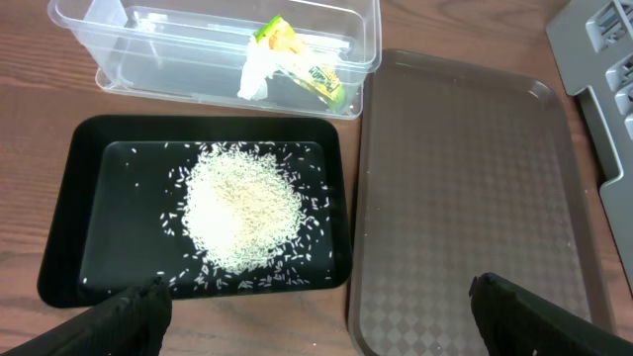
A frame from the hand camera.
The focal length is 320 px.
Quick one: is the black tray at x=111, y=246 leftward of the tool tip? Return JSON.
Answer: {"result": true}
Depth reading at the black tray at x=111, y=246? In centimeters, please. No need to be exact. Return JSON.
Answer: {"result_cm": 32}
